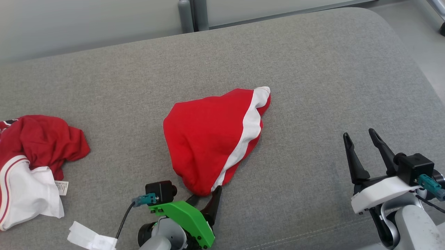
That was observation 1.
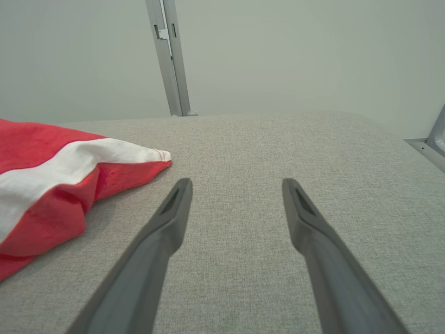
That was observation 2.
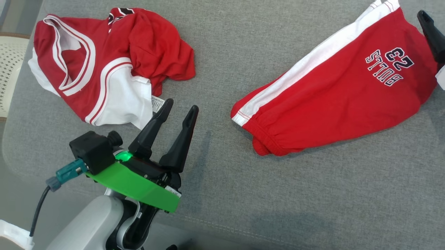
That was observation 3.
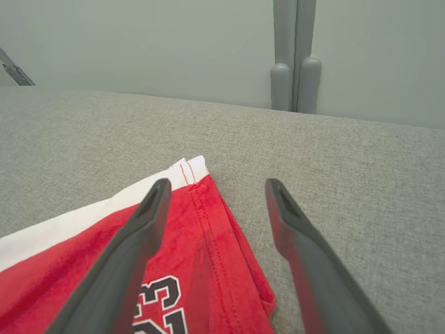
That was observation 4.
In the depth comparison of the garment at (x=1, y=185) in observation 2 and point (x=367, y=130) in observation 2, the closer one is the garment at (x=1, y=185) in observation 2.
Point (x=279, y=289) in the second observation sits 16.5 cm from the camera.
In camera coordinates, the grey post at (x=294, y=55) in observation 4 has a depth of 45.8 cm.
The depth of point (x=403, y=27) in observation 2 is 60.9 cm.
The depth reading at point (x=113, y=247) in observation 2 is 19.9 cm.
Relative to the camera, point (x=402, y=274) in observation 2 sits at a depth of 16.4 cm.
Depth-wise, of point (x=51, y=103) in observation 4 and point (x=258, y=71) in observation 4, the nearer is point (x=51, y=103) in observation 4.
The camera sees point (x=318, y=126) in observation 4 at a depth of 20.1 cm.
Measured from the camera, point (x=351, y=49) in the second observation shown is 64.5 cm away.
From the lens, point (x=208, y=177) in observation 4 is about 17.4 cm away.
